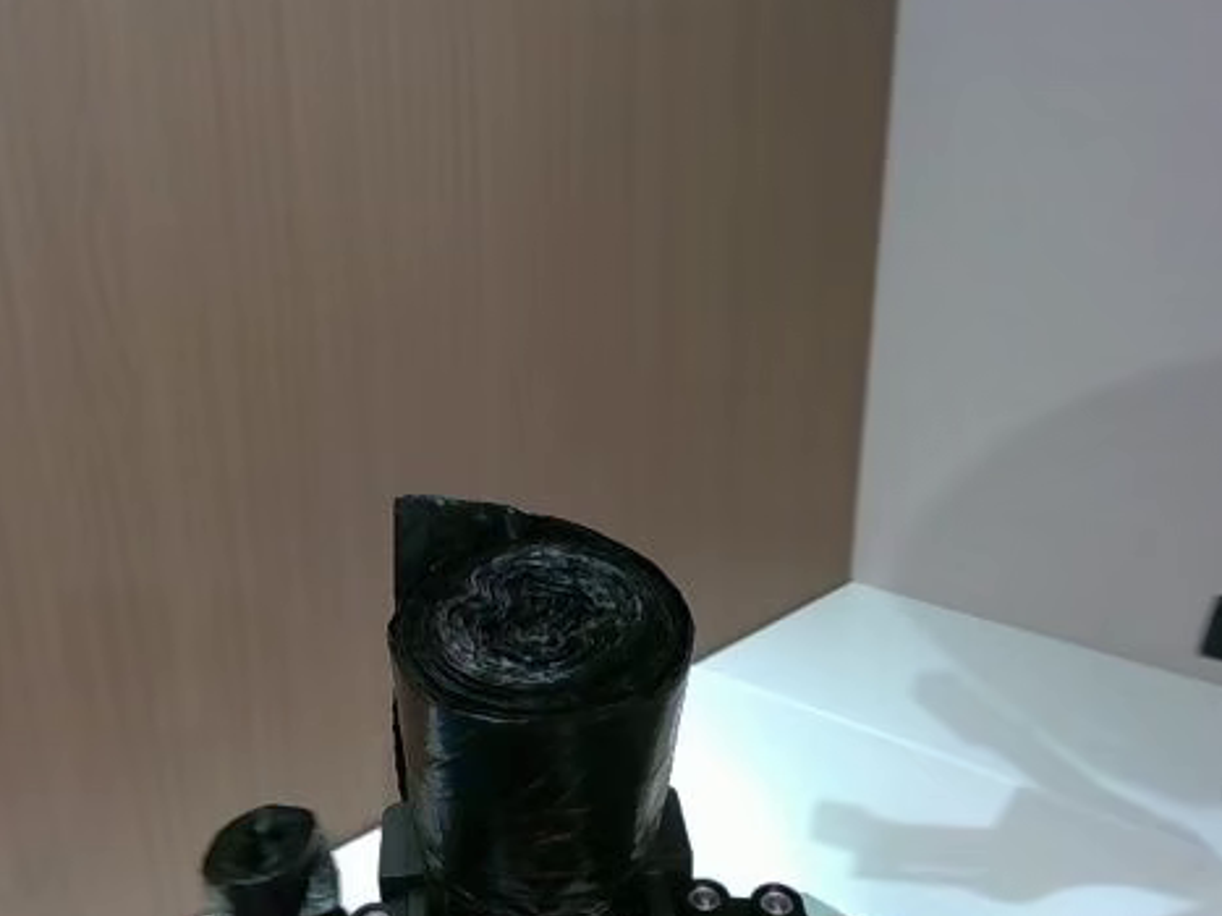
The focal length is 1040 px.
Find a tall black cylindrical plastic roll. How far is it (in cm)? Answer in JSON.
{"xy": [535, 637], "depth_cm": 16.0}
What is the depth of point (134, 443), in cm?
48.1
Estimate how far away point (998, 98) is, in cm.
78.1
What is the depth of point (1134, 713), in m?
0.72
